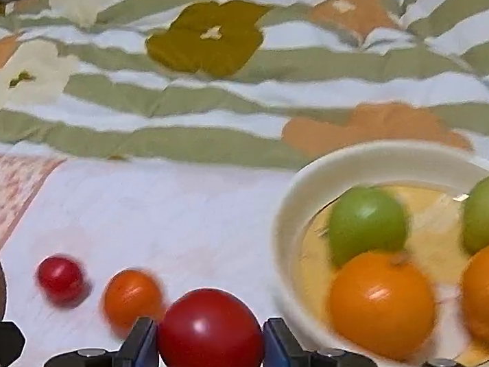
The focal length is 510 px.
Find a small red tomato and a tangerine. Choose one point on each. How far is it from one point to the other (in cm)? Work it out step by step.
Small red tomato: pixel (60, 277), depth ≈ 31.9 cm
Tangerine: pixel (134, 298), depth ≈ 29.0 cm
Difference across the image ≈ 5.3 cm
Depth difference = 31.9 - 29.0 = 2.9 cm
Total distance = √(difference across the image² + depth difference²) = √(5.3² + 2.9²) = 6.0 cm
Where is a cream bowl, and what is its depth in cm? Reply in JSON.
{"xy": [292, 226], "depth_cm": 33.5}
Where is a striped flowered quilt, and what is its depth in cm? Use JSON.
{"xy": [199, 81], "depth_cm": 92.7}
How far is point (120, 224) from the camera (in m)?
0.38
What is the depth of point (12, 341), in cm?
16.7
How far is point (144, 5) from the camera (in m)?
1.16
